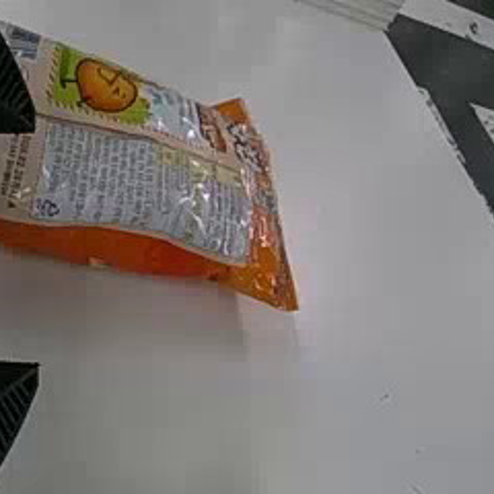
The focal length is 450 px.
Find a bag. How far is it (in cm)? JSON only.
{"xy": [138, 186], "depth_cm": 21.9}
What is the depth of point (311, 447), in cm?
24.4
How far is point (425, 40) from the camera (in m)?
2.82
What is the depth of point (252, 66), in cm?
44.3
